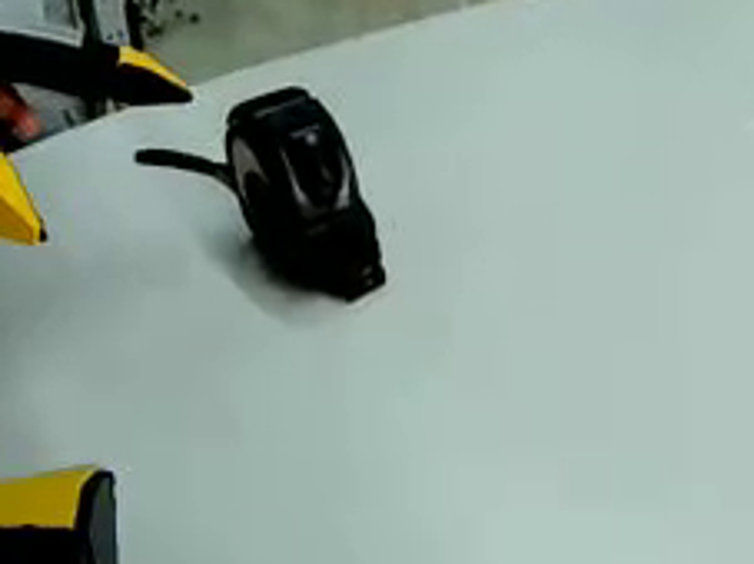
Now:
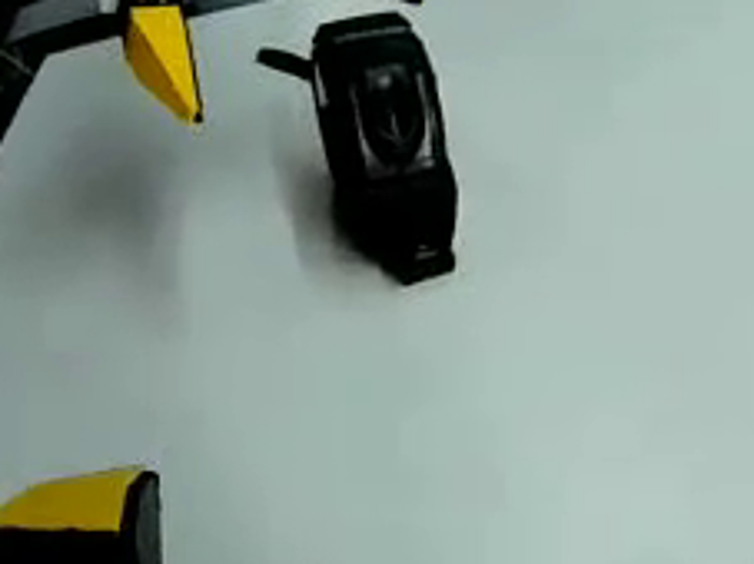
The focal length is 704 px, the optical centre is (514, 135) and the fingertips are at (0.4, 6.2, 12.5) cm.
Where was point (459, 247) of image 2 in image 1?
[386, 265]
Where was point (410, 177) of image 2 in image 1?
[337, 214]
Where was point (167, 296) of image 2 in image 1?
[144, 353]
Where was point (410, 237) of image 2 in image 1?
[347, 262]
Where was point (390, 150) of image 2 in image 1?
[321, 193]
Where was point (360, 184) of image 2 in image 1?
[296, 228]
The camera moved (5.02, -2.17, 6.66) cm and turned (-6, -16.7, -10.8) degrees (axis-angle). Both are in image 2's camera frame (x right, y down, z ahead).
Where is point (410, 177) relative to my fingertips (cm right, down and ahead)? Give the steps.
Same point in image 1: (337, 214)
Lens distortion: small
With the camera's turn undone = (337, 214) rotated by (6, 16.7, 10.8) degrees = (541, 124)
Parallax in x = 541 − 410 = 131 px
Pixels from centre = 541 − 514 = 27 px
Depth = (focal length × move right − pixels from centre × move ahead) / parallax = (704 × 5.02 − 27 × 6.66) / 131 = (3534.08 − 179.82) / 131 = 3354.26 / 131 = 25.6 cm
Right of the camera = (x − centre x) × depth / focal length = (410 − 514) × 25.6 / 704 = -3.8 cm
Down from the camera = (y − centre y) × depth / focal length = (177 − 135) × 25.6 / 704 = 1.5 cm
Offset = (right, down, depth) − fingertips = (-3.8, 1.5, 25.6) − (0.4, 6.2, 12.5) = (-4.2, -4.7, 13.1) cm
Between the fingers? no
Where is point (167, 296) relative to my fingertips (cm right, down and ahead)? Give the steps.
Same point in image 1: (144, 353)
Lens distortion: too large to triangulate
Depth ≈ 25.8 cm
Right of the camera ≈ -14.2 cm
Down from the camera ≈ 6.6 cm
Offset = (right, down, depth) − fingertips = (-14.2, 6.6, 25.8) − (0.4, 6.2, 12.5) = (-14.6, 0.4, 13.3) cm
Between the fingers? no
